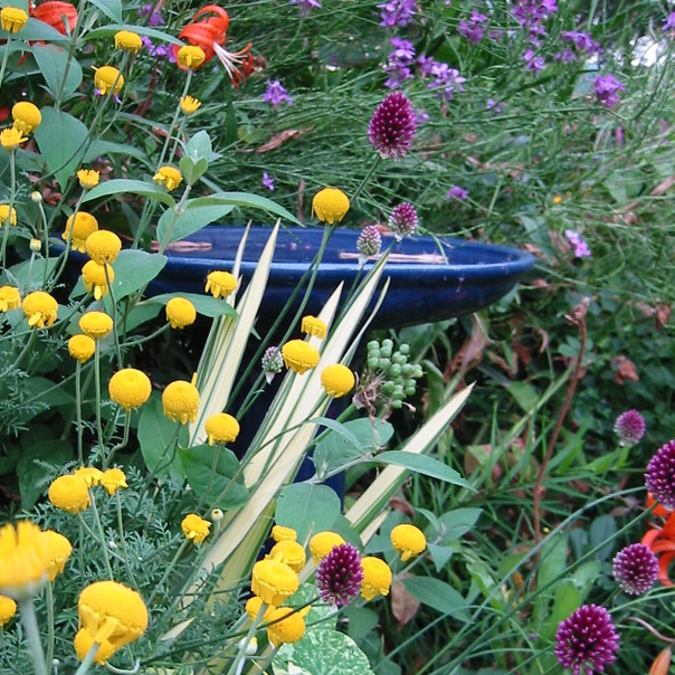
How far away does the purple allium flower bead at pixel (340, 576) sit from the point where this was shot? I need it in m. 0.681 m
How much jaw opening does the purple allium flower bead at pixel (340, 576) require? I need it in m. 0.022 m
